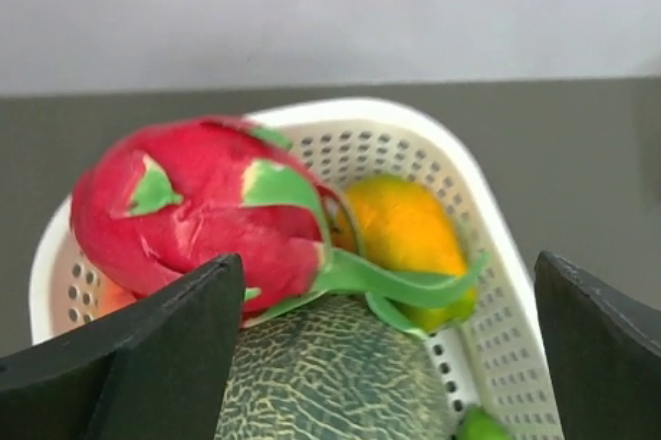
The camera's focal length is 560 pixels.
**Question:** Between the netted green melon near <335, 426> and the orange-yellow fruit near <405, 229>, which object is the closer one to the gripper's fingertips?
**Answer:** the netted green melon

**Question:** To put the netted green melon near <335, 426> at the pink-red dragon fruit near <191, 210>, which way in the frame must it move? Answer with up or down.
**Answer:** up

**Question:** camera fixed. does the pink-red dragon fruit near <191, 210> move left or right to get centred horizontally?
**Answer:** right

